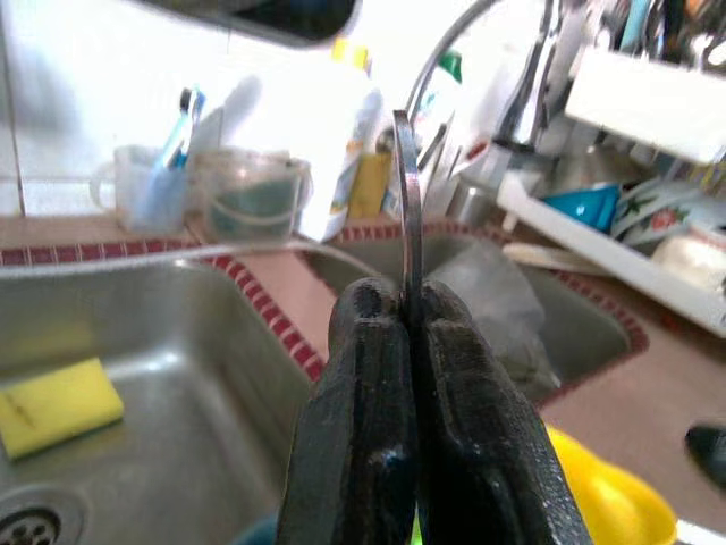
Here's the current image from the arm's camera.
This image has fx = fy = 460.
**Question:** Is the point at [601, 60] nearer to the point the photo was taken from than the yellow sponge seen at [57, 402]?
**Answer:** Nope.

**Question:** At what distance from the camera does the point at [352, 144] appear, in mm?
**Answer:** 531mm.

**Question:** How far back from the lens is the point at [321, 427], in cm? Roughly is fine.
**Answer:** 6cm.

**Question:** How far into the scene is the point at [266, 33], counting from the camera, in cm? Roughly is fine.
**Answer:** 48cm.

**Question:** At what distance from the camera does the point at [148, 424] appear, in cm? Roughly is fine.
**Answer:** 47cm.

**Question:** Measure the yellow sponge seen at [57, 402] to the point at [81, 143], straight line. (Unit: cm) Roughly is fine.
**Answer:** 25cm.

